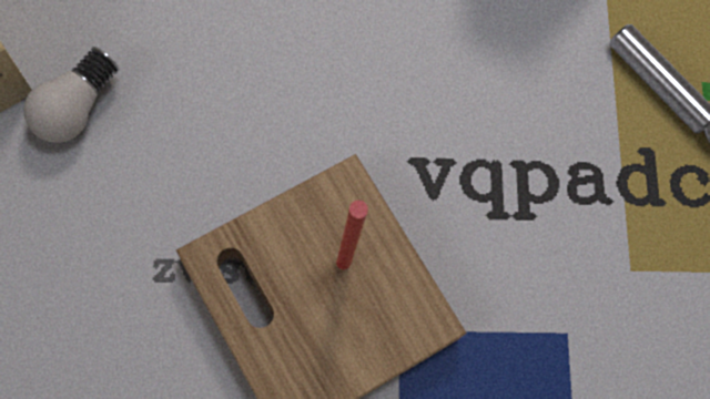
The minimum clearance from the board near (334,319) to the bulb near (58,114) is 5 centimetres.
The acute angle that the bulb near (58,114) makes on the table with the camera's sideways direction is 53°.
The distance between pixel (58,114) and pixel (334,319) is 11 centimetres.
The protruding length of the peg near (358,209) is 6 centimetres.
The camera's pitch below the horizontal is 73°.
